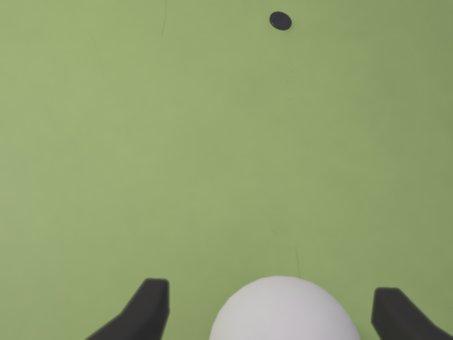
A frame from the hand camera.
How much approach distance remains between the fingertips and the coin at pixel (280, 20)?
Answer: 22.9 centimetres
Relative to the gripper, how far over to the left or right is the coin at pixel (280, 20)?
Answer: right 2.4 centimetres
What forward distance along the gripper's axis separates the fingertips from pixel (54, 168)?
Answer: 11.4 centimetres
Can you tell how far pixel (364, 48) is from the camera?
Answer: 31.0 centimetres
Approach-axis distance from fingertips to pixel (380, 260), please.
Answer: 12.6 centimetres
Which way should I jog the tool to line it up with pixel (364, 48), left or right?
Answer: right
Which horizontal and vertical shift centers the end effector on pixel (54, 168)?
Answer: left 11.3 centimetres, up 1.0 centimetres
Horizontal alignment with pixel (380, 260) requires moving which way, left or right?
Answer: right
